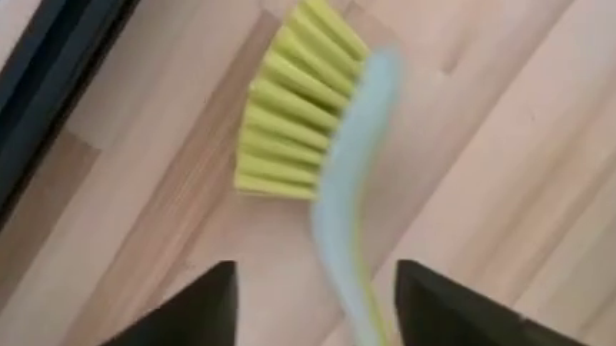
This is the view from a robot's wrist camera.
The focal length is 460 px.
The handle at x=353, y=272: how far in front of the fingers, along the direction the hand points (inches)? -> Close to 2.6in.
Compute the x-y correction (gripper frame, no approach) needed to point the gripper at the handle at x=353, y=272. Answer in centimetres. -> You'd move 1.9cm to the right and 3.2cm down.
